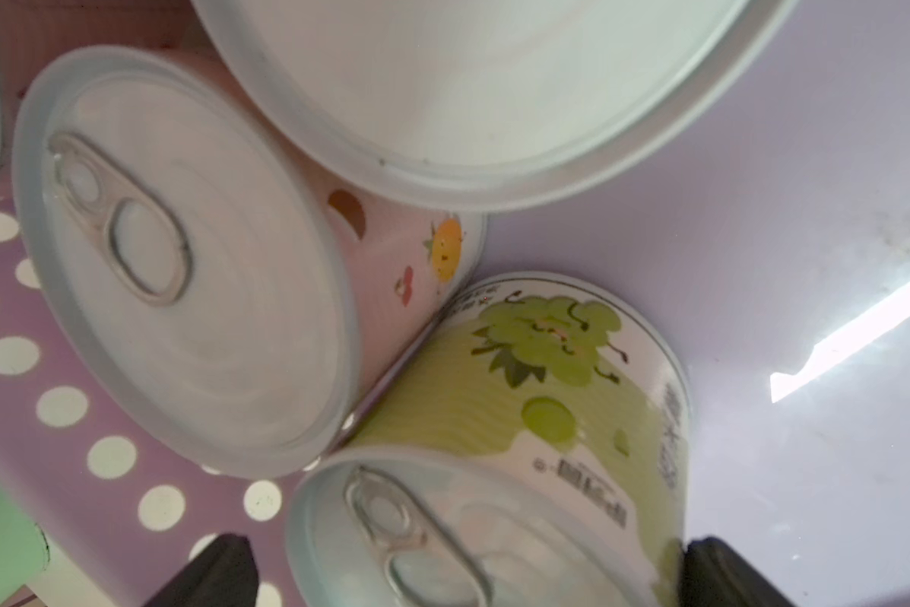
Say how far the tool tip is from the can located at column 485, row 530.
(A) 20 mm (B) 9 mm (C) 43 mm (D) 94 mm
(A)

